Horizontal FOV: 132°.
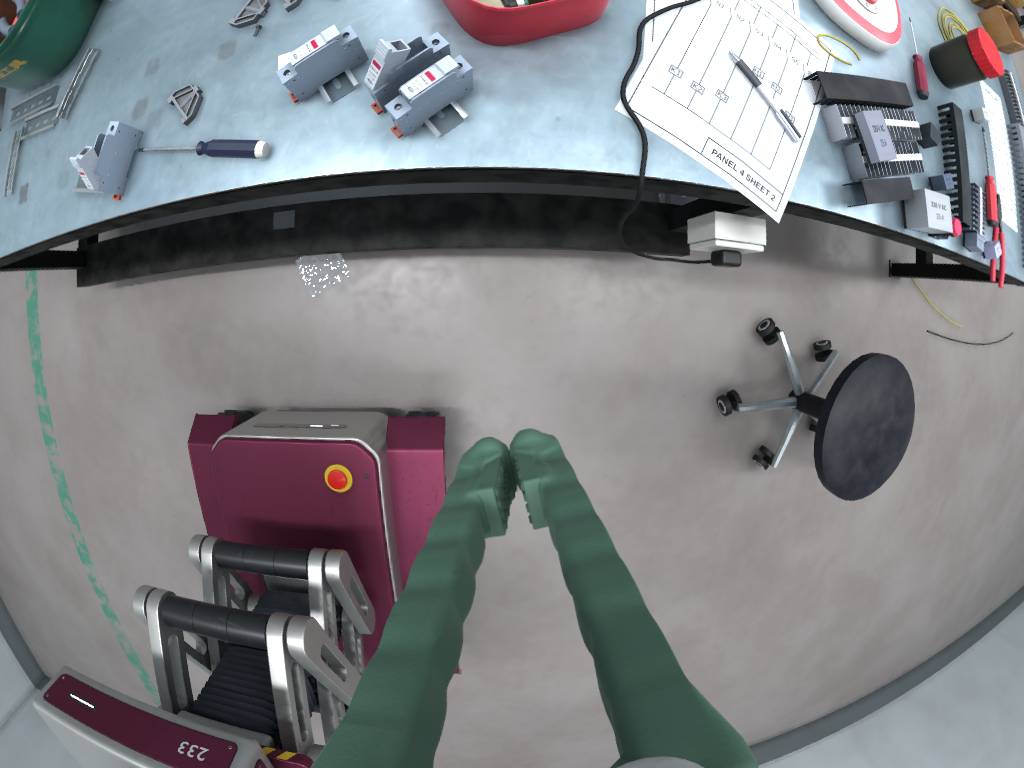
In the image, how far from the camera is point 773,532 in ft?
3.466

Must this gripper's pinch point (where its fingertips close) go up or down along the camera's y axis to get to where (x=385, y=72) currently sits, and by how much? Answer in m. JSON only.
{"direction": "up", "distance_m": 0.281}

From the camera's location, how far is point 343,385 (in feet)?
2.947

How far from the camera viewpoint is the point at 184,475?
3.000 feet

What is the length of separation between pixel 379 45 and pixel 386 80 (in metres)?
0.039

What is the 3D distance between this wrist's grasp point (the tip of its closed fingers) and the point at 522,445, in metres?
0.016

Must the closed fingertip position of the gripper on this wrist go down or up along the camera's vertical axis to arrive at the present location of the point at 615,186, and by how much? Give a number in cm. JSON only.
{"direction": "up", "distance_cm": 24.8}

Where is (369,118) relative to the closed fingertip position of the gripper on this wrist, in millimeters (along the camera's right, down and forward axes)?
(-134, -280, 179)

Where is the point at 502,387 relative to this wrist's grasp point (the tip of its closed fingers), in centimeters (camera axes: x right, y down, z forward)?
(-2.0, -2.4, 75.1)

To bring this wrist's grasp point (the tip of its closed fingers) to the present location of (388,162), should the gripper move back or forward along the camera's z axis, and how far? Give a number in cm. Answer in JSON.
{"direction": "forward", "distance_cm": 19.0}

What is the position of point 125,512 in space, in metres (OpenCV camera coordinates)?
(-1.146, 0.381, 0.925)

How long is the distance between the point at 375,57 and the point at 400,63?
22 mm

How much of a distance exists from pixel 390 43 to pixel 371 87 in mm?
44

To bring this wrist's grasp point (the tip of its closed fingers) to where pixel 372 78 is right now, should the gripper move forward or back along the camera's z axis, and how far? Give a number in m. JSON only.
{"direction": "forward", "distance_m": 0.119}

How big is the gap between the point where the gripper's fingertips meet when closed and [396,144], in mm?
331

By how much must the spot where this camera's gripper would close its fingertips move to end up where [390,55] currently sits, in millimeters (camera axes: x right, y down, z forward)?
(-94, -283, 96)

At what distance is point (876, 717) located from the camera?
122.6cm

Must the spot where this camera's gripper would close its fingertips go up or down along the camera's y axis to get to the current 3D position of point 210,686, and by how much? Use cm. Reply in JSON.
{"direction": "down", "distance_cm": 37.4}

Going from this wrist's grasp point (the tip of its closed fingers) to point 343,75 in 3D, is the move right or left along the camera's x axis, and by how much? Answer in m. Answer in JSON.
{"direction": "left", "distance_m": 0.164}

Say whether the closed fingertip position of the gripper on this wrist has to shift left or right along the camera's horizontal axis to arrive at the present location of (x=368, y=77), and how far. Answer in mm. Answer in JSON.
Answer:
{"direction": "left", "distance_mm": 118}
